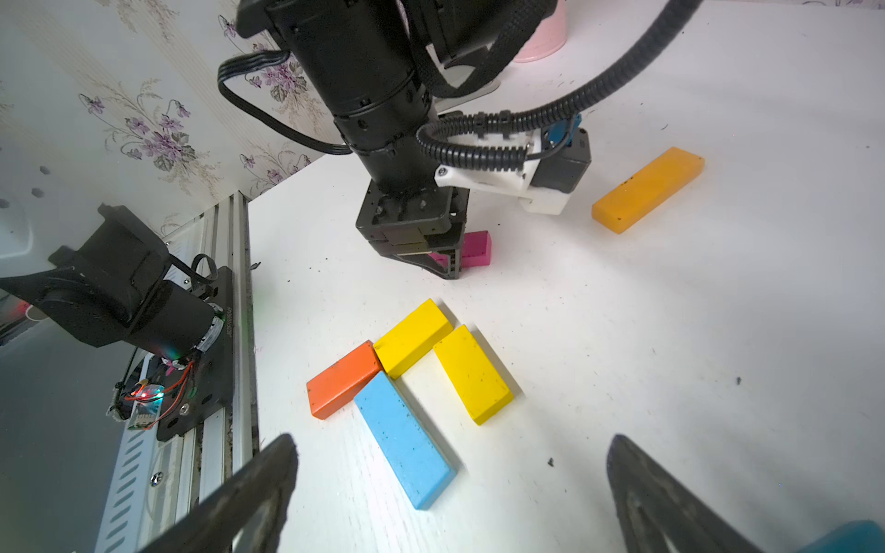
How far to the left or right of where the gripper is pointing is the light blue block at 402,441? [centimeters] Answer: left by 2.9
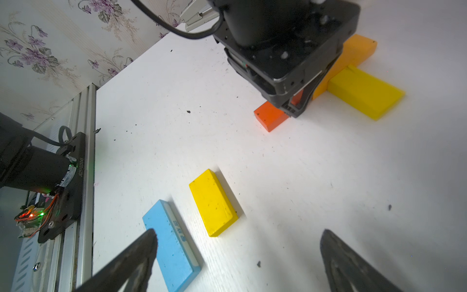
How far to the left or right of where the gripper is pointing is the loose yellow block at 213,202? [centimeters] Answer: left by 2.3
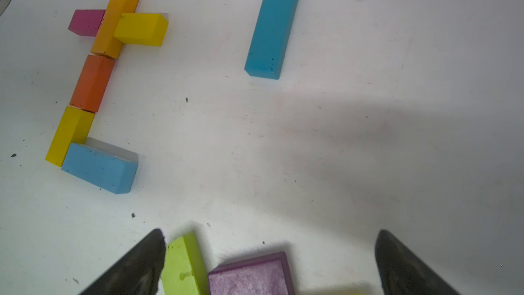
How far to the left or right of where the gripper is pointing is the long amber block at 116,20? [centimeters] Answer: left by 17.8
